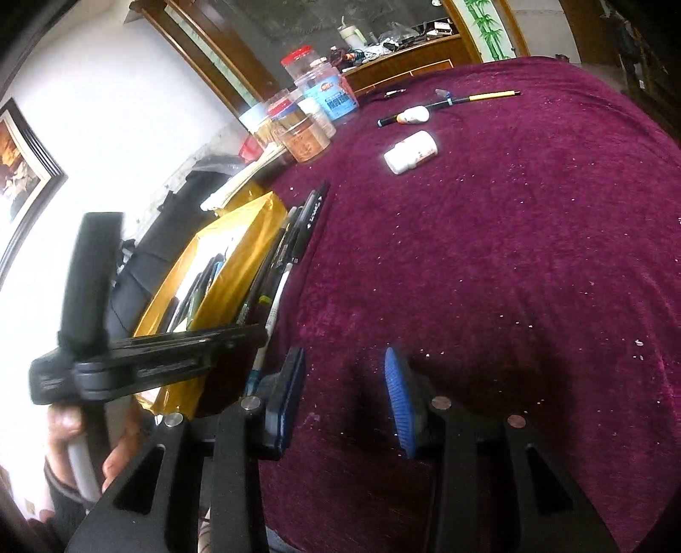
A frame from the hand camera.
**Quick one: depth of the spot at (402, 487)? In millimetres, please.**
100 millimetres.

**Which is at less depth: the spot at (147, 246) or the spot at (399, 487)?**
The spot at (399, 487).

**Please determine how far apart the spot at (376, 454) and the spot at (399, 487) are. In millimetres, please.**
23 millimetres.

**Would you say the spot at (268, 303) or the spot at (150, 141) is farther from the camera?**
The spot at (150, 141).

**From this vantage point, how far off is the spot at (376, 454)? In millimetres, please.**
119 millimetres.

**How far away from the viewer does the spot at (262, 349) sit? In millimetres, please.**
204 millimetres.

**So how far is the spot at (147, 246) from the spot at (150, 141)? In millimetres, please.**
740 millimetres.

